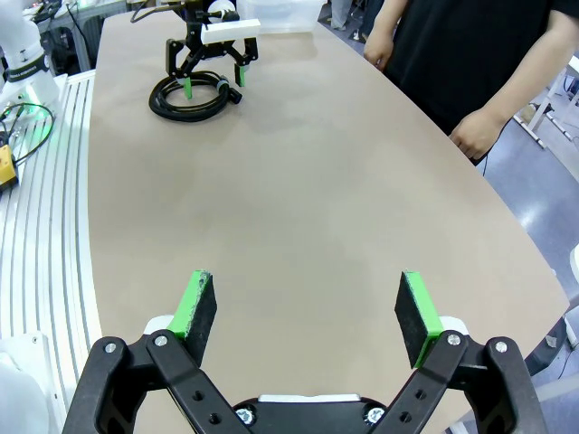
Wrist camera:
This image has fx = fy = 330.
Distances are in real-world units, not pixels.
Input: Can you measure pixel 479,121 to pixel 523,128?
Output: roughly 2.708 metres
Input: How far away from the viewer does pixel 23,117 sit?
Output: roughly 0.631 metres
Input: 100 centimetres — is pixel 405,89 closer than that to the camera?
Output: yes
